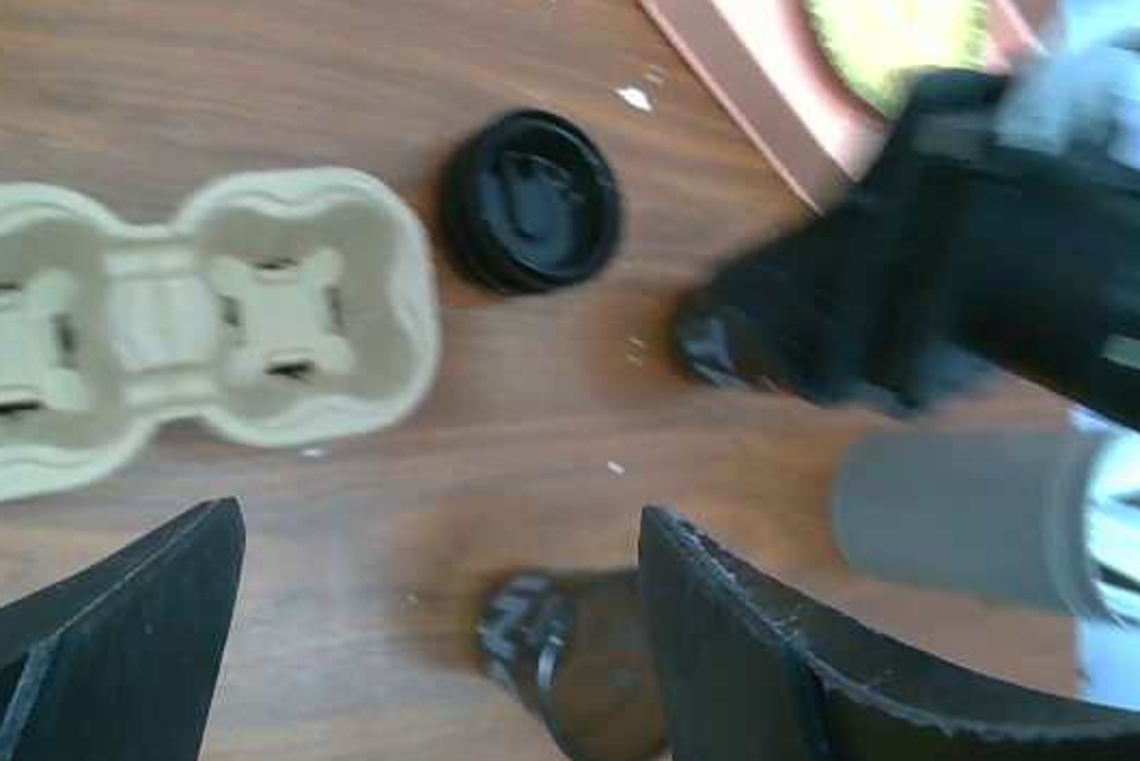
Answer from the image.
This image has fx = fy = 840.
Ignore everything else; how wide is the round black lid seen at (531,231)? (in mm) Close to 94mm.
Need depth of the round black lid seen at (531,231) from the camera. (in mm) Close to 427mm.
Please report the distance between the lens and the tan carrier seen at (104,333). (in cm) It's roughly 30.0cm from the lens.
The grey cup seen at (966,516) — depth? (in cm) That's 47.4cm.
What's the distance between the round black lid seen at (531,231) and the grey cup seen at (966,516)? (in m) It comes to 0.297m.
